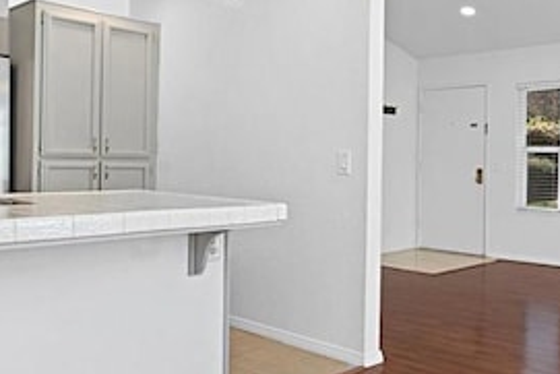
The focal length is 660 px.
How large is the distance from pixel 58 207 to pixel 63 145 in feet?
7.49

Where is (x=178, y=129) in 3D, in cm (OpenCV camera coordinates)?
(-71, -42, 489)

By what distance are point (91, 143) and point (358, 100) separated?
6.69 feet

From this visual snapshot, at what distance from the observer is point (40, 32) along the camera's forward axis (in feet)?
14.6

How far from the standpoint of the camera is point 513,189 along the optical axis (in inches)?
279

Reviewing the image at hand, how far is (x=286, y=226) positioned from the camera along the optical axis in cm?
408

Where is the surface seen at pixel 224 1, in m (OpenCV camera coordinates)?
(-0.36, -1.25, 4.46)

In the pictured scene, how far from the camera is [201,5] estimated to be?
183 inches

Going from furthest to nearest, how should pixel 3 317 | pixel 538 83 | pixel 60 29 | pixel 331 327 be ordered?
pixel 538 83 → pixel 60 29 → pixel 331 327 → pixel 3 317

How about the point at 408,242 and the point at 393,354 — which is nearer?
the point at 393,354

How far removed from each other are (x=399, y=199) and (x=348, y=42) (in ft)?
14.9

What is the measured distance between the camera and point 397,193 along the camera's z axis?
26.0ft

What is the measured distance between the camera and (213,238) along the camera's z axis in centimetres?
281

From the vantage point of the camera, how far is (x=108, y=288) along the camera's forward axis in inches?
101

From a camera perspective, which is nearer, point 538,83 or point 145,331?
point 145,331

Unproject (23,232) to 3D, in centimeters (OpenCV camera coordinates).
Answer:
(-71, 12, 197)

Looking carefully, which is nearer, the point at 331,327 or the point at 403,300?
the point at 331,327

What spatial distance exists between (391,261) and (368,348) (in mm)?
3623

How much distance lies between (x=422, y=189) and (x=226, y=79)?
424cm

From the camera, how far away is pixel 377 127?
3.61 m

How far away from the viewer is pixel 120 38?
481 centimetres

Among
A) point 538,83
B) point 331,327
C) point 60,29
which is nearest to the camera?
point 331,327

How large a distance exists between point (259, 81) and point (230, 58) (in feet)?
1.13
